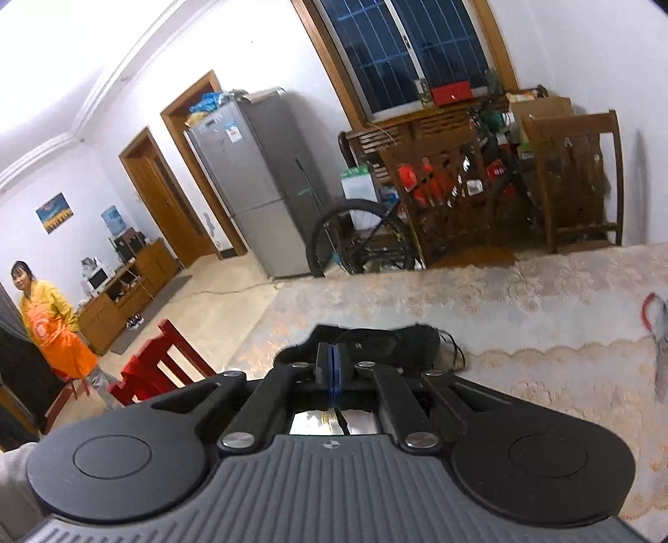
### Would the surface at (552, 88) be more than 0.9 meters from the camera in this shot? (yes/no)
yes

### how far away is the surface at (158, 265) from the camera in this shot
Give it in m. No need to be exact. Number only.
3.7

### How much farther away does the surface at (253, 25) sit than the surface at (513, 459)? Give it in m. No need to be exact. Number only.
1.8

